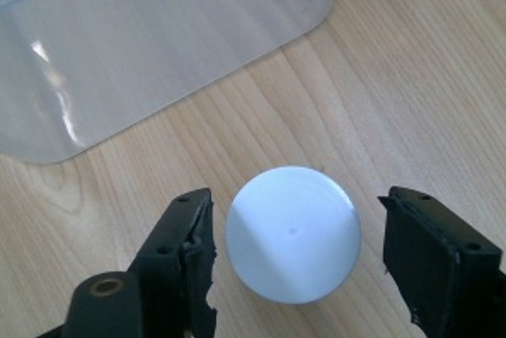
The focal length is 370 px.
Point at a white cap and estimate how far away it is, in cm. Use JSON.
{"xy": [292, 219], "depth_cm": 10.8}
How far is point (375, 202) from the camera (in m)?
0.164
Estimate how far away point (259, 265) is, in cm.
10.6
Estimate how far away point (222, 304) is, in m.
0.156
